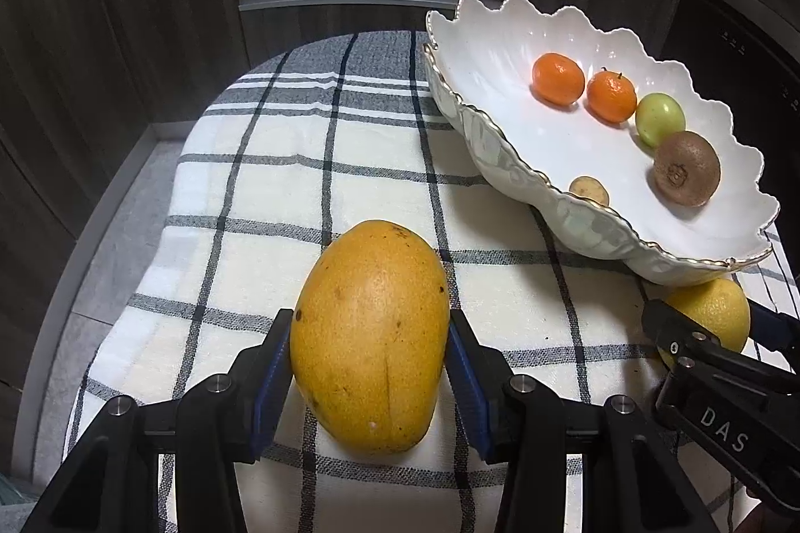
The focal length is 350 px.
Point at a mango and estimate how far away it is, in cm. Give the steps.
Position in the image: (372, 312)
Edge pixels: (291, 324), (444, 347)
Apparent size = √((444 - 291)² + (347 - 324)²) = 155 px
Physical size ≈ 4.4 cm
Depth = focal length × physical size / apparent size = 350 × 4.4 / 155 = 9.9 cm
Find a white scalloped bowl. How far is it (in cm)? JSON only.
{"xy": [527, 147], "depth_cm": 21.5}
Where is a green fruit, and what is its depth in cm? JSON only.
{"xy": [658, 118], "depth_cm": 19.3}
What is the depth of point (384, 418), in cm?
8.2
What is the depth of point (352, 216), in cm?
18.7
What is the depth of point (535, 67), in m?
0.239
